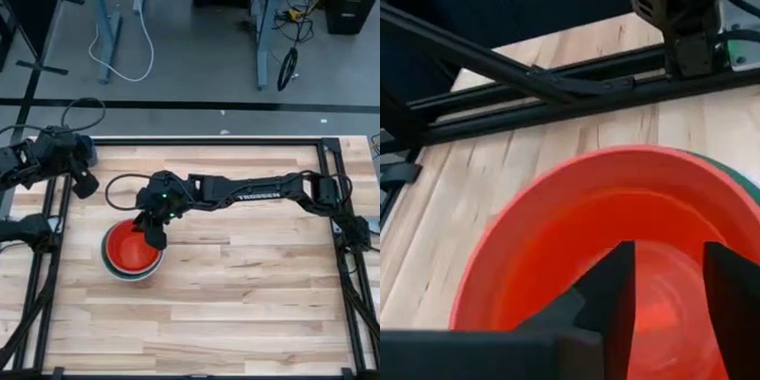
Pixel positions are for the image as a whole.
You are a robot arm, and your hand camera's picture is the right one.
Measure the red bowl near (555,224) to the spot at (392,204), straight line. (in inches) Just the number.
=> 13.0
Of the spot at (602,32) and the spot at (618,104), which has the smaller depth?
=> spot at (618,104)
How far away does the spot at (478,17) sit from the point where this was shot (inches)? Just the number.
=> 51.3
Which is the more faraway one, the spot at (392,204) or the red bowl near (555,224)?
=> spot at (392,204)
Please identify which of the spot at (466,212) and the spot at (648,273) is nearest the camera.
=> spot at (648,273)
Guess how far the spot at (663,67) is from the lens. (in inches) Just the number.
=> 15.5
